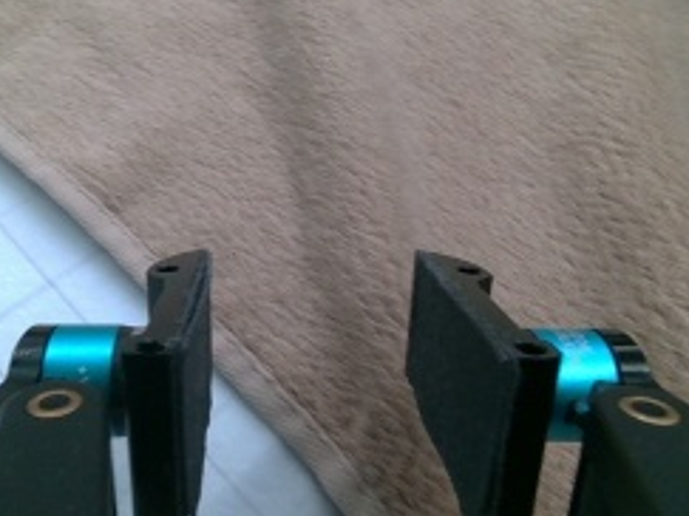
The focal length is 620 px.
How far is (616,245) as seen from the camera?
164 mm

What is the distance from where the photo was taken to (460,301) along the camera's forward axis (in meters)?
0.089

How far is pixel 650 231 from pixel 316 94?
0.304 ft

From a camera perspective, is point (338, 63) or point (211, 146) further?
point (338, 63)

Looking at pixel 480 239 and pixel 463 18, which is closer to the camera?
pixel 480 239

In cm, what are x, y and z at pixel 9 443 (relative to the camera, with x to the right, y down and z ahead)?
(-3.4, 1.9, 5.8)

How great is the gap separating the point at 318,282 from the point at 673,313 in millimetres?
83

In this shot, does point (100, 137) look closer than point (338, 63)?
Yes

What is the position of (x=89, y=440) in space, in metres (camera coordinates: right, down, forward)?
(-0.026, 0.019, 0.060)

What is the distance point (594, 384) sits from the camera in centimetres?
8.2

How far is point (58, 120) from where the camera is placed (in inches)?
6.13

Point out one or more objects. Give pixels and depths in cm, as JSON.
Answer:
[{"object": "hem", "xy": [120, 236], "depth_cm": 13.8}]

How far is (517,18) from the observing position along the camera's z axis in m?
0.213

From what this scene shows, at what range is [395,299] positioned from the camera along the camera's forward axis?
0.143m

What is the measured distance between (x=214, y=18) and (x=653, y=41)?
142 mm

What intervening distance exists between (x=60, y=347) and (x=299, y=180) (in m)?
0.092

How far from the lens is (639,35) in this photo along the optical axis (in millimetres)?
216

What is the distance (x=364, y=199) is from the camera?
158 mm
